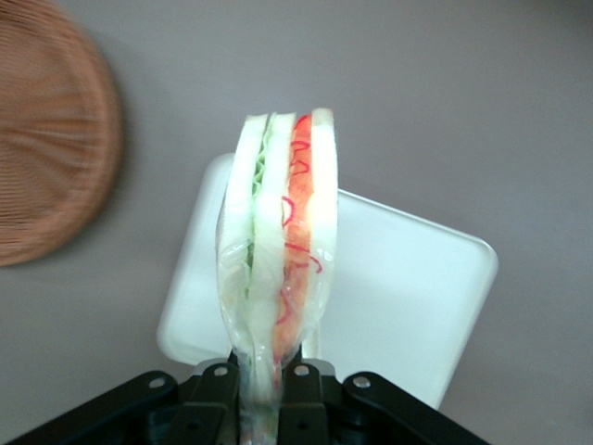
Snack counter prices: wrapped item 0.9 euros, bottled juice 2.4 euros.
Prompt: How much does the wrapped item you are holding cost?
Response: 0.9 euros

Prompt: Compared with the surface at (509, 299), is the triangular white-bread sandwich at (283, 245) closer to the camera? Return a boolean.
Response: True

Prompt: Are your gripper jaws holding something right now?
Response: Yes, your jaws are holding something in clear wrapping.

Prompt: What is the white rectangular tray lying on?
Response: A plain grey surface

Prompt: What distance is the surface at (39, 158) from the camera at (centimeters)?
Response: 39.5

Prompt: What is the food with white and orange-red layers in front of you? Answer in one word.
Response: Sandwich

Prompt: What's the distance to the surface at (460, 328) from the camera position (centimeters)?
Response: 47.7

